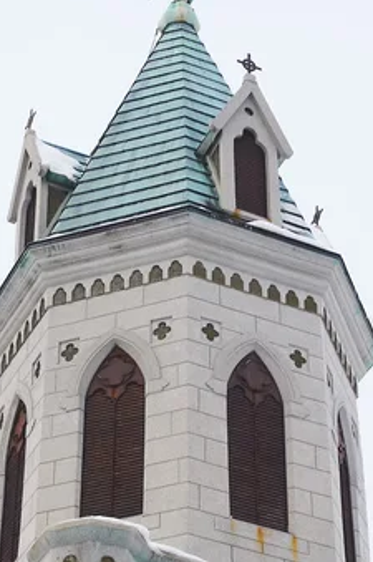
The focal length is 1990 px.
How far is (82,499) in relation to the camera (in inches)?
888

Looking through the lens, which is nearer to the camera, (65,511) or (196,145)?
(65,511)

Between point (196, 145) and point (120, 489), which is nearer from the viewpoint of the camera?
point (120, 489)

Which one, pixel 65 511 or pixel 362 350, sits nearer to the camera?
pixel 65 511

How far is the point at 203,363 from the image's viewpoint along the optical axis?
76.6 ft

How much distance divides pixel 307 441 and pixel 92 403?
2585 millimetres

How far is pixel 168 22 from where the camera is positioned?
30692 mm

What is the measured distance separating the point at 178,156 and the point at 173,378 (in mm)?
4299

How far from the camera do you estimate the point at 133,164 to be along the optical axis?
26.6 metres

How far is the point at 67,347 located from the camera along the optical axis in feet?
79.0

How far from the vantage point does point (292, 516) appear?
893 inches

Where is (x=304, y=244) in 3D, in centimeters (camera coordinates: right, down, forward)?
(149, -46, 2516)

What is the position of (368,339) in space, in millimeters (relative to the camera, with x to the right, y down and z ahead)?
(2436, 775, 26602)

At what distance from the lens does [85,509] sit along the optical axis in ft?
73.7

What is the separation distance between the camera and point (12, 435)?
976 inches

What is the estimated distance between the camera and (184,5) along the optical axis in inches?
1222

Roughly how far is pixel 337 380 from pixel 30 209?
17.5ft

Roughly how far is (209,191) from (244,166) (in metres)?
0.95

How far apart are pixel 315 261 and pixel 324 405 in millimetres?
2087

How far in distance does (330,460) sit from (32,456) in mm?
3529

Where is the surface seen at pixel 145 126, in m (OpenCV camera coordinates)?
(-0.57, -2.14, 27.67)
